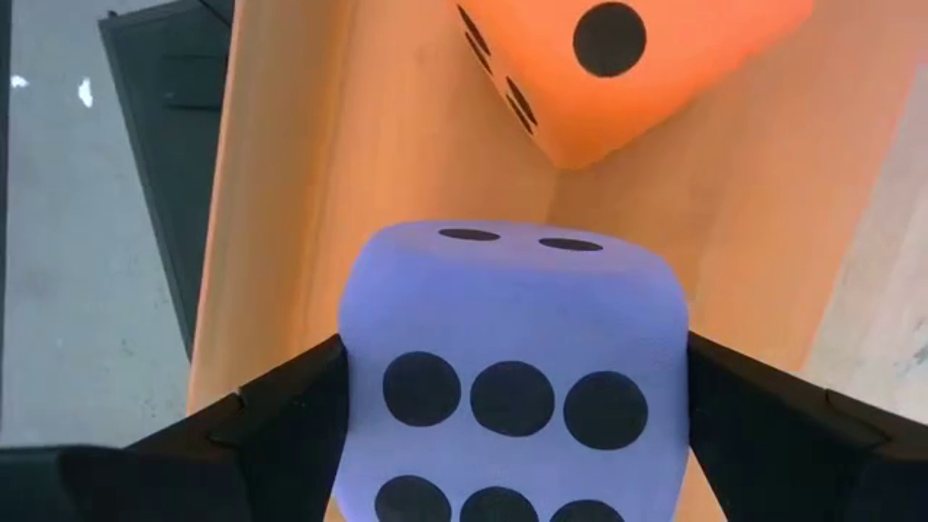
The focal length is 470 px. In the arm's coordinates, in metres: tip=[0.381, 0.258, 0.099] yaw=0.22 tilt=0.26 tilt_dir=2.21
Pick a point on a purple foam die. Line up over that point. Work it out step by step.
Purple foam die: pixel (508, 379)
Going straight down, the gripper lands at: (511, 347)
Gap right in the image ~ 0.000 m
Gap up in the image ~ 0.000 m
Image right, in the arm's axes = (cos(yaw), sin(yaw)) = (cos(0.22), sin(0.22)) = (0.976, 0.218)
Image up, in the arm's axes = (-sin(yaw), cos(yaw)) = (-0.218, 0.976)
Move = gap right * image right + gap up * image up = 0.000 * (0.976, 0.218) + 0.000 * (-0.218, 0.976) = (0.000, 0.000) m
Goal = tip + move = (0.381, 0.258) + (0.000, 0.000) = (0.381, 0.258) m
Length of the move = sqrt(0.000**2 + 0.000**2) = 0.000 m
Lined up before moving (within 0.02 m)? 0.000 < 0.02, so yes
